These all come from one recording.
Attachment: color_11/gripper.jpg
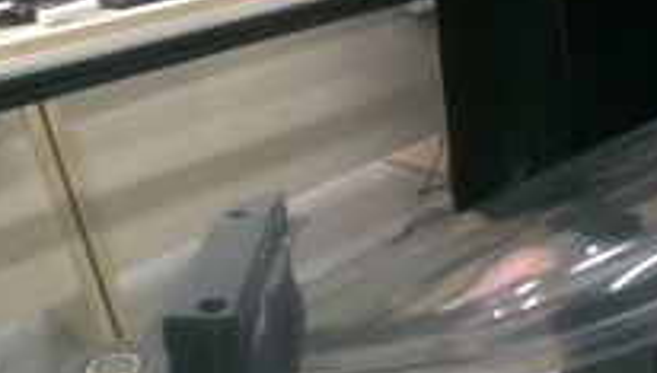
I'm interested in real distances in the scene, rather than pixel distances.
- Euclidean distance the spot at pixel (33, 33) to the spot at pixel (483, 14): 84 cm.
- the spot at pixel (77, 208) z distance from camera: 135 cm.
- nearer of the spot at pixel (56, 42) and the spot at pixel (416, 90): The spot at pixel (56, 42).
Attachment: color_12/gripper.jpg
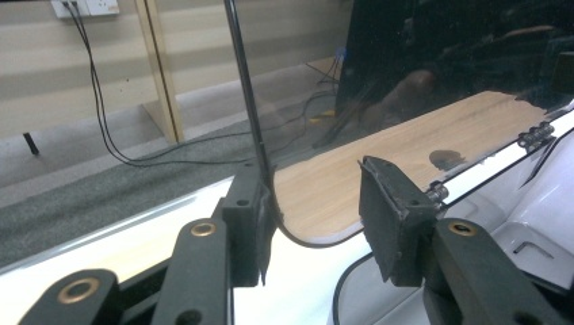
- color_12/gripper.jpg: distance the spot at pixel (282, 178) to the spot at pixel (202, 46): 127 cm.
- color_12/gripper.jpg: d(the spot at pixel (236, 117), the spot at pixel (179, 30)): 57 cm.
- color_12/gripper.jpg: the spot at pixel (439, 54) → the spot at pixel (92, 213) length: 123 cm.
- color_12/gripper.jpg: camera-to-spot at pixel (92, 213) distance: 106 cm.
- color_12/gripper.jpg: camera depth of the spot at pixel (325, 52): 10 cm.
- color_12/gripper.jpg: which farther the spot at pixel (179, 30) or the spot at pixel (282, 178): The spot at pixel (179, 30).
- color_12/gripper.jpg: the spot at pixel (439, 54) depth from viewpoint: 14 cm.
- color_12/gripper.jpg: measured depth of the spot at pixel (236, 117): 161 cm.
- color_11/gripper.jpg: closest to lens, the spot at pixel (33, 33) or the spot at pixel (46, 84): The spot at pixel (46, 84).
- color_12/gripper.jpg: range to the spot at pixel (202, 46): 121 cm.
